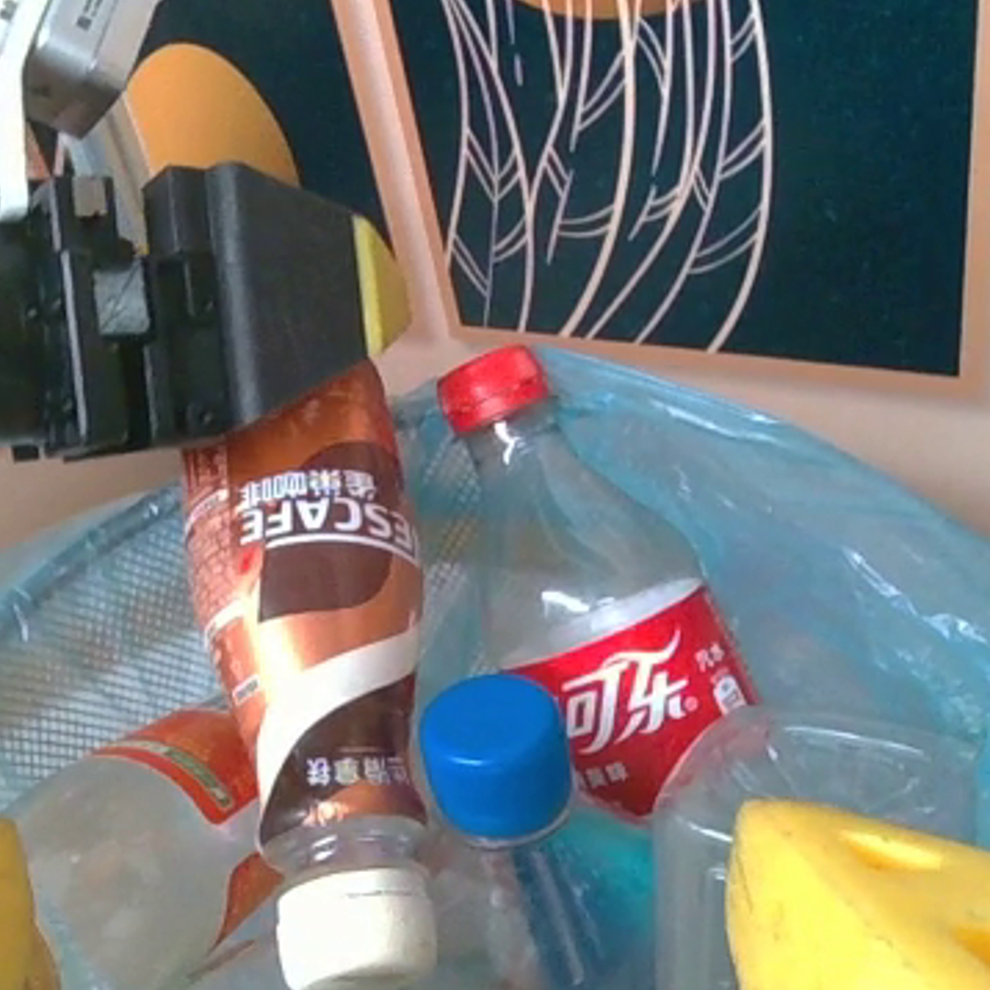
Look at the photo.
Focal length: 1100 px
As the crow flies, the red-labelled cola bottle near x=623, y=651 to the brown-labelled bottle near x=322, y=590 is 8.4 cm.
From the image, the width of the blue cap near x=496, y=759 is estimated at 3.0 cm.
